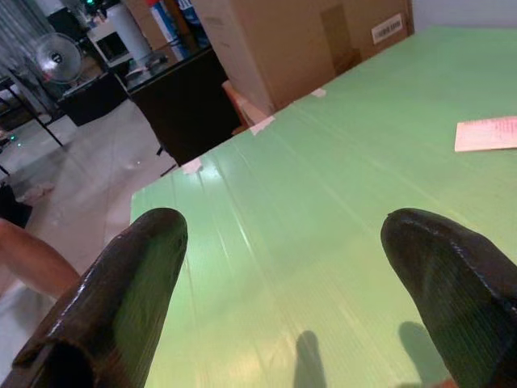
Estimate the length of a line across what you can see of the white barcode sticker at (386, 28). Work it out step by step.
Real size ≈ 6.8 cm
Opposite edges: (372, 37), (402, 20)
Size in pixels = sqrt((402 - 372)^2 + (37 - 20)^2) = 34 px
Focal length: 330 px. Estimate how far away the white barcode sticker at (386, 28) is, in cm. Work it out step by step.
Distance = focal length * real size / size in pixels = 330 * 6.8 / 34 = 66.0 cm
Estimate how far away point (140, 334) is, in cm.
6.9
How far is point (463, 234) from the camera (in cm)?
7.3
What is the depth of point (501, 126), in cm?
32.5
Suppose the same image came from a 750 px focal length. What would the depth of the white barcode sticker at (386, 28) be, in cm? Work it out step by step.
Distance = focal length * real size / size in pixels = 750 * 6.8 / 34 = 150.0 cm
